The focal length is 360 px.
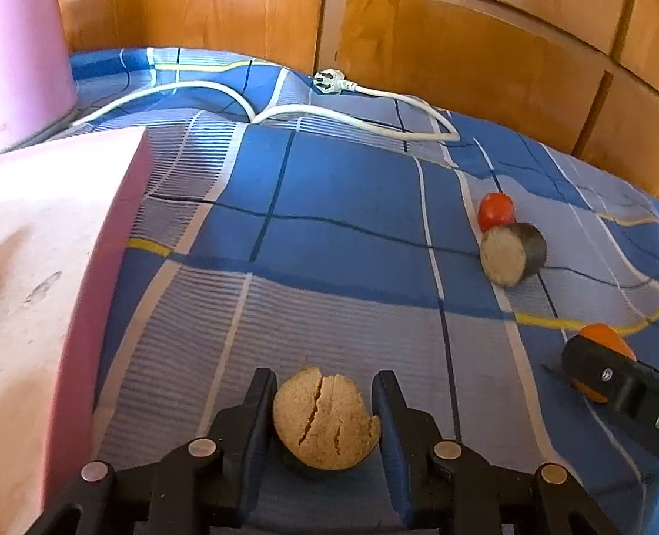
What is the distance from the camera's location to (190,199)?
7.94 inches

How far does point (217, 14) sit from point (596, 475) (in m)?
0.52

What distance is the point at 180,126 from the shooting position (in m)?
0.24

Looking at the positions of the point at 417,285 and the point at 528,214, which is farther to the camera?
the point at 528,214

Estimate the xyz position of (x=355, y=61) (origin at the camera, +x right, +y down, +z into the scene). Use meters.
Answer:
(0.032, -0.247, 0.382)

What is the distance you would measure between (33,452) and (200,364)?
7.6 centimetres

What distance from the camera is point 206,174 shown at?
221mm

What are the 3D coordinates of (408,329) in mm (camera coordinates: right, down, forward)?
(36, 28, 158)

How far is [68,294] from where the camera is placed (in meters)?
0.13

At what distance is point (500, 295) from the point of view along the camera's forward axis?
0.19 metres

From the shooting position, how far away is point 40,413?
0.301ft

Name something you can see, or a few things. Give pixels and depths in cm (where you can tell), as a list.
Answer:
- white cord (375, 128)
- blue checked cloth (338, 205): 21.6 cm
- pink kettle (3, 35)
- pink tray (32, 252): 14.6 cm
- red tomato (497, 209): 21.8 cm

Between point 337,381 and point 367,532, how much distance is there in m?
0.05

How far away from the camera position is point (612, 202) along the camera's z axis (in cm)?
32.9

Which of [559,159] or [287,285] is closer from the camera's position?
[287,285]

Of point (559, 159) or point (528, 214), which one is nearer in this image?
point (528, 214)

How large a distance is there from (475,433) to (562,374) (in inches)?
2.66

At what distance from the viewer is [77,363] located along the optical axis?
93mm
